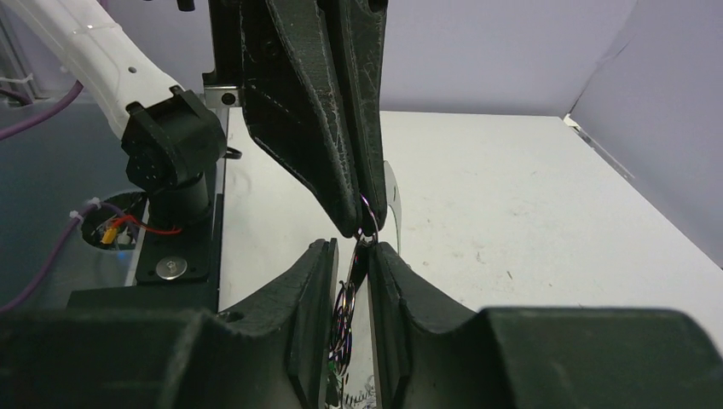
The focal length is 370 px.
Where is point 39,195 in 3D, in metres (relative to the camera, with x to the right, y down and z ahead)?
(-0.377, -0.010, 0.432)

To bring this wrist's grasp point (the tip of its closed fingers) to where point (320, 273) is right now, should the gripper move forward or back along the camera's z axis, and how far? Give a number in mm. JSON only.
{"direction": "back", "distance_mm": 39}

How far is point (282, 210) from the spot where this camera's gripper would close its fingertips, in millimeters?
346

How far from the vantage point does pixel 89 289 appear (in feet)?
1.18

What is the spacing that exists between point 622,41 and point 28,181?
1.00m

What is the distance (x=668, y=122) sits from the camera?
64.9cm

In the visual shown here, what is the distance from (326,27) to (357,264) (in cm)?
8.5

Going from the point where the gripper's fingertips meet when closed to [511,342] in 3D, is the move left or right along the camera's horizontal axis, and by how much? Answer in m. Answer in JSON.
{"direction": "right", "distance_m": 0.016}

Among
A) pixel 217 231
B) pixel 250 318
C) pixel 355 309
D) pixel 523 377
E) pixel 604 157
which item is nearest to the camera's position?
pixel 523 377

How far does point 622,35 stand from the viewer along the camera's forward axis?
71.6 centimetres

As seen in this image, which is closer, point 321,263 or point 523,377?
point 523,377

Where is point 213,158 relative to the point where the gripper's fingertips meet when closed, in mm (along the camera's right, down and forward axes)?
(-144, -64, 225)

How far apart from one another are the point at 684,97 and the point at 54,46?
0.88m

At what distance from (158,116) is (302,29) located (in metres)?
0.27

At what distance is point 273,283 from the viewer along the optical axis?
9.7 centimetres

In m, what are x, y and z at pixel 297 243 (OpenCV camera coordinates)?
(-0.073, 0.047, 0.447)

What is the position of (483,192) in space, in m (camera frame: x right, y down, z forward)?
(0.196, -0.017, 0.581)

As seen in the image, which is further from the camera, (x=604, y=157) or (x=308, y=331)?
(x=604, y=157)

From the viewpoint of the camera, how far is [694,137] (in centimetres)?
61.1

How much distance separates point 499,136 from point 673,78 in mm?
300

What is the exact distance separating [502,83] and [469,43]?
0.13 meters

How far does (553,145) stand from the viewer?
0.73 m

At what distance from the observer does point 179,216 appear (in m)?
0.41

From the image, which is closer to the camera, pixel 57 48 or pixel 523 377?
pixel 523 377

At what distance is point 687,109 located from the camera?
62.0 centimetres

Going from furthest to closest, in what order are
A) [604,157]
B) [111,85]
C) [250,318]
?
[604,157] → [111,85] → [250,318]

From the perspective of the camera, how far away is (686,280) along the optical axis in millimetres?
512
